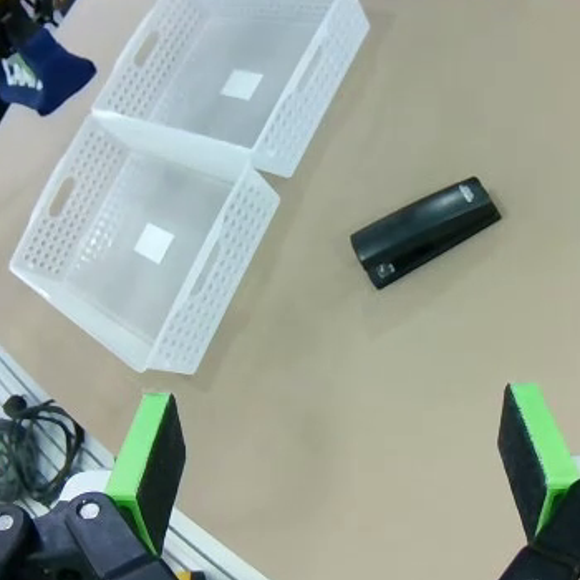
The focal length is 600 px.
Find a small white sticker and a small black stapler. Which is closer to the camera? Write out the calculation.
Small white sticker: pixel (241, 83), depth ≈ 67.9 cm
Small black stapler: pixel (418, 232), depth ≈ 45.6 cm
Compare the depths: 45.6 < 67.9
Answer: small black stapler
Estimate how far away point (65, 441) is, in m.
0.781
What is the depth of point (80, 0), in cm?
100.4
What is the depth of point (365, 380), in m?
0.475
